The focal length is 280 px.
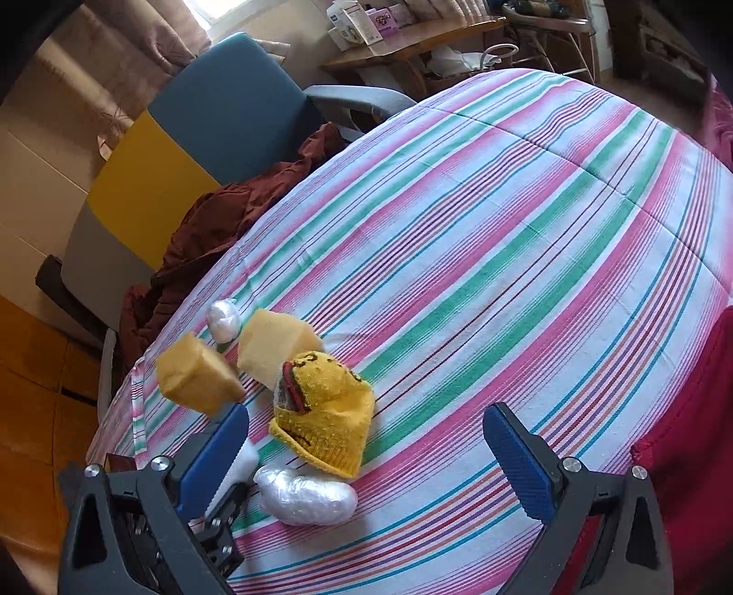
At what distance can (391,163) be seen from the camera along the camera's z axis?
0.281 m

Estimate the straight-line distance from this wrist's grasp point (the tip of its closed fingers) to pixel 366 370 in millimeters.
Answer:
68

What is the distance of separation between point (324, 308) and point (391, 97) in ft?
1.446

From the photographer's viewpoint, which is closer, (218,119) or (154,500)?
(154,500)

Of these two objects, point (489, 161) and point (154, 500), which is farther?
point (489, 161)

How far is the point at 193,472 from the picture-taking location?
64 mm

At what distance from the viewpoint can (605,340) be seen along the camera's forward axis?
0.412 feet

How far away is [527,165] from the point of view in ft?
0.655

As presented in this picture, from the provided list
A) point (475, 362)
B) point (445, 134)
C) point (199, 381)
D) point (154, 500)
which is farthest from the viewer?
point (445, 134)

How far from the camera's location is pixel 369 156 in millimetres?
306

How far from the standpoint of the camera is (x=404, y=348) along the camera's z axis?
0.625 ft

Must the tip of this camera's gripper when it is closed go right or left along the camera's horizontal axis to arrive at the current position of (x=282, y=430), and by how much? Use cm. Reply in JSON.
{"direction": "left", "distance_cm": 5.3}

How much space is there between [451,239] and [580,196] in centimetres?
12.4

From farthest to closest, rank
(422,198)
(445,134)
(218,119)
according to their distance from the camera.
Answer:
1. (218,119)
2. (445,134)
3. (422,198)

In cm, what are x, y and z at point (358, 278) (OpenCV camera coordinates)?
(-0.5, -3.6, 23.5)

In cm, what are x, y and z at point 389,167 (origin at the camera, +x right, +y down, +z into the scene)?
(2.7, -16.9, 27.9)

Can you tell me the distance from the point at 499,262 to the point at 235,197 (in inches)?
18.07

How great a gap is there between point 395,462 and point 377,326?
0.098 metres

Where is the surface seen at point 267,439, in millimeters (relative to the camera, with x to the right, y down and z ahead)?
(-82, 100, 213)

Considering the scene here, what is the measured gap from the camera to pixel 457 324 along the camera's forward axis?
0.587 feet

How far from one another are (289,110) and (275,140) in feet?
0.348

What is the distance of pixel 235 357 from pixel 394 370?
0.580 feet

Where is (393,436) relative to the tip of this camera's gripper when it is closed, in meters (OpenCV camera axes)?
(0.017, 0.037, 0.040)

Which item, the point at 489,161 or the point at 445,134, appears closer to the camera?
the point at 489,161

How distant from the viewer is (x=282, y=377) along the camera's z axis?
0.162 m

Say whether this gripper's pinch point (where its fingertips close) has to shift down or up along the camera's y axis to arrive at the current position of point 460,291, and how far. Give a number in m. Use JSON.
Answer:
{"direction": "up", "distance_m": 0.057}

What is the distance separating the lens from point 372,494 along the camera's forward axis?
157 millimetres
